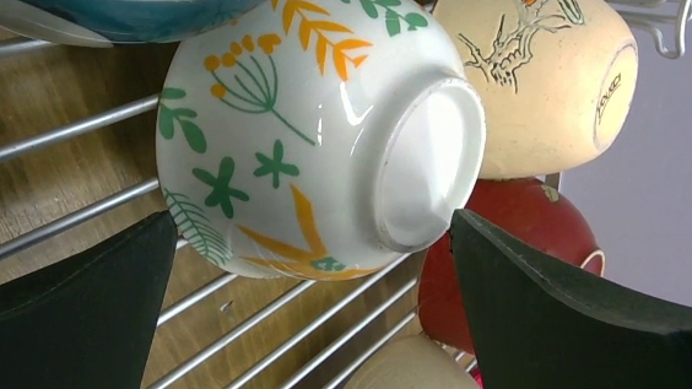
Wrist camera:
Prompt: if the hand moves 3cm straight ahead, does it still fall short of the beige bowl at (549,53)
Response: Yes.

Prompt: For the next grasp on the beige bowl at (549,53), shift left or shift right?
Response: Right.

Prompt: Test item: indicate whether the dish rack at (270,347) is located left or right of the gripper.
Response: Left.

Prompt: What's the camera depth reading for the dish rack? Answer in centimeters. Roughly is fine.
Response: Around 26cm.

